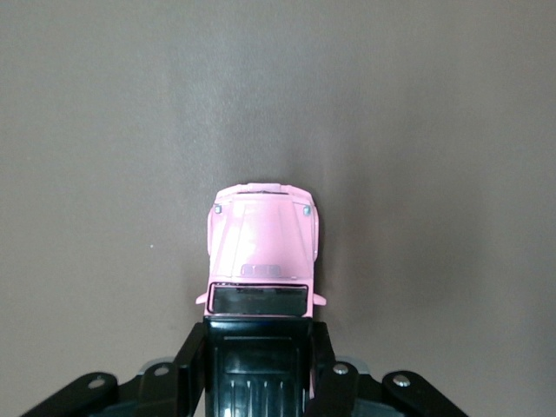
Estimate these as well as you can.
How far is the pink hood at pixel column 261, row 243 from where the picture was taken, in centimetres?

13.8 centimeters

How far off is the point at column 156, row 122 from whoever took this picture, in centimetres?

16.7 centimeters

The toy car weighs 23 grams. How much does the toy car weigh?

The toy car weighs 23 grams.

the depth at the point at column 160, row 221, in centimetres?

17.2 centimeters

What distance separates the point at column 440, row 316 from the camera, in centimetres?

17.3 centimeters

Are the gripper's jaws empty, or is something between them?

Something is between the jaws: a toy car.

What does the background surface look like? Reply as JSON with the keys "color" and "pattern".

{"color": "grey", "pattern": "plain"}

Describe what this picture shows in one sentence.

A pink toy car with a black roof sits between the black jaws of a gripper, seen from above against a plain grey surface.

